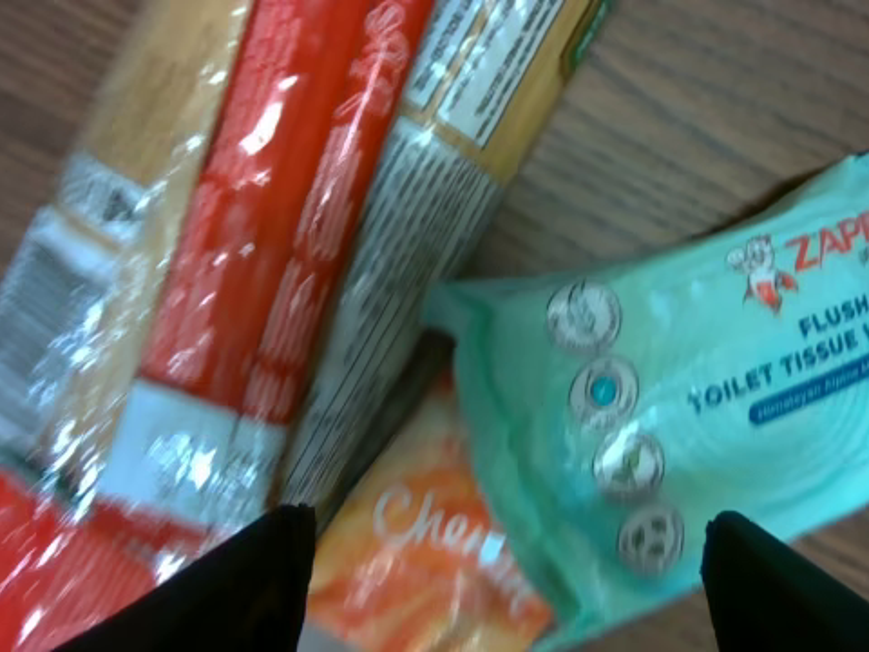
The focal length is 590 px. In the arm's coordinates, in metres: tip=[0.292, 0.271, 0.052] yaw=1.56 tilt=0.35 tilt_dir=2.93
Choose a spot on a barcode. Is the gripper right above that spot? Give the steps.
Barcode: at (8, 383)
Going straight down, the gripper lands at: (505, 495)
Offset right in the picture ≈ -0.099 m
Offset up in the picture ≈ 0.021 m
Picture right, in the arm's axes = (cos(yaw), sin(yaw)) = (cos(1.56), sin(1.56)) = (0.011, 1.000)
Picture up, in the arm's axes = (-sin(yaw), cos(yaw)) = (-1.000, 0.011)
Move = offset right × picture right + offset up × picture up = -0.099 × (0.011, 1.000) + 0.021 × (-1.000, 0.011) = (-0.022, -0.099) m
Target = tip + move = (0.292, 0.271) + (-0.022, -0.099) = (0.270, 0.172) m
Length of the move = √((-0.022)² + (-0.099)²) = 0.101 m
Lined up (within 0.02 m)? 0.101 ≥ 0.02, so no
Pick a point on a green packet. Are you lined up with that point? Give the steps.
Green packet: at (737, 373)
Going straight down, the gripper lands at: (505, 495)
Offset right in the picture ≈ 0.047 m
Offset up in the picture ≈ 0.023 m
Picture right, in the arm's axes = (cos(yaw), sin(yaw)) = (cos(1.56), sin(1.56)) = (0.011, 1.000)
Picture up, in the arm's axes = (-sin(yaw), cos(yaw)) = (-1.000, 0.011)
Move = offset right × picture right + offset up × picture up = 0.047 × (0.011, 1.000) + 0.023 × (-1.000, 0.011) = (-0.022, 0.047) m
Target = tip + move = (0.292, 0.271) + (-0.022, 0.047) = (0.270, 0.318) m
Length of the move = √((-0.022)² + 0.047²) = 0.052 m
Lined up (within 0.02 m)? 0.052 ≥ 0.02, so no
